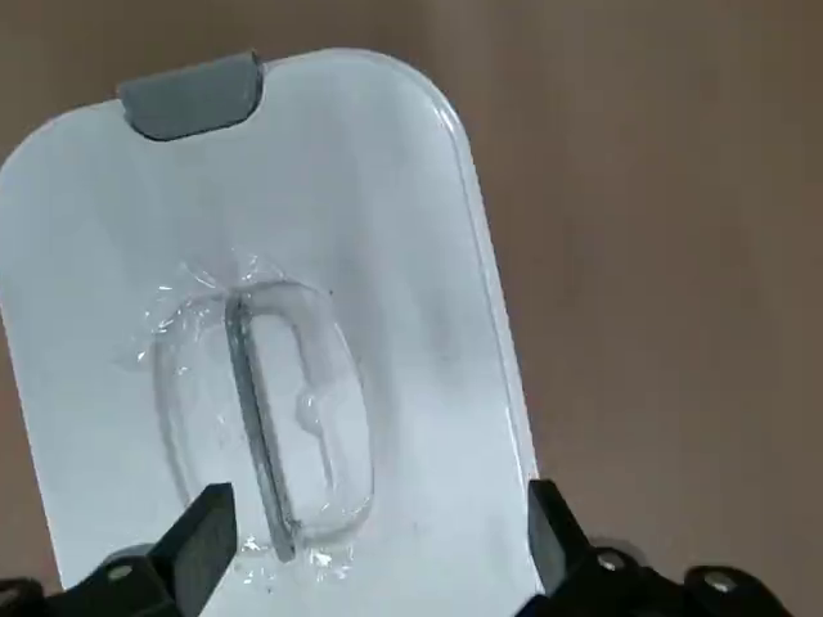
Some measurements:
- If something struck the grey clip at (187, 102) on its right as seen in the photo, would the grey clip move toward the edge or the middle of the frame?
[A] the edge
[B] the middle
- A
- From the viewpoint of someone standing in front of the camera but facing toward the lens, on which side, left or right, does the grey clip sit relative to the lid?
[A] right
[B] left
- A
